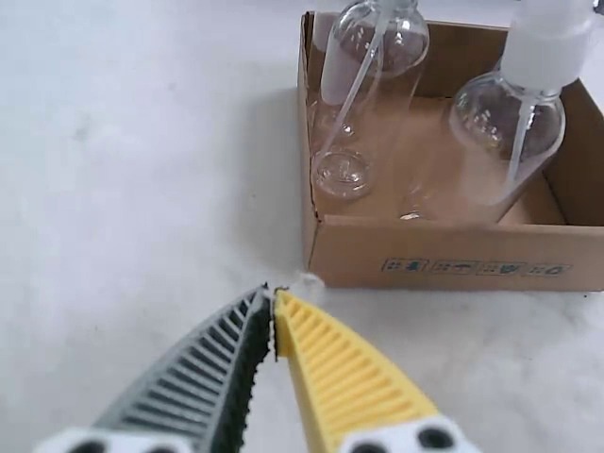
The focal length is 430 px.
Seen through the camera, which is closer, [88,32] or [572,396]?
[572,396]

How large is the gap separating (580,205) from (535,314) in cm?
9.3

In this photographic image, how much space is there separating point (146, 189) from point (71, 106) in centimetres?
11.4

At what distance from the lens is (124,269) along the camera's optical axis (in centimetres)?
26.2

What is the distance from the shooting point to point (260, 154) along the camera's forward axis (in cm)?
32.8

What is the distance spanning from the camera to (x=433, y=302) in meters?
0.27

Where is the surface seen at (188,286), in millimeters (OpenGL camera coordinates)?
(-70, -35, -259)

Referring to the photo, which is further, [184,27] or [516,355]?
[184,27]

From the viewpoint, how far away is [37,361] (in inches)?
8.85

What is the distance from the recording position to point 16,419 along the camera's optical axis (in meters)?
0.21

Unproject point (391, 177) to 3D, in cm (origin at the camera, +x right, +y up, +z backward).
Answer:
(6.9, 3.9, -33.1)

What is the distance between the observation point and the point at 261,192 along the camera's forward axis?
30.5 centimetres

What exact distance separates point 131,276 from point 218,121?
14.9 cm

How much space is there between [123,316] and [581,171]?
0.32 m

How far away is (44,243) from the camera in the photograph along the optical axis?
10.51 inches

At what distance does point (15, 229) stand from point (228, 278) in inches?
5.50

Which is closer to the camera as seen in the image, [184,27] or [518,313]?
[518,313]

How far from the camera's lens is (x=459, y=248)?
0.24m

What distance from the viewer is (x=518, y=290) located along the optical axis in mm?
281

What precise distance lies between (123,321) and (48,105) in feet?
0.68

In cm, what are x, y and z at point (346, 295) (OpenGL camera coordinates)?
(2.8, -4.3, -27.2)
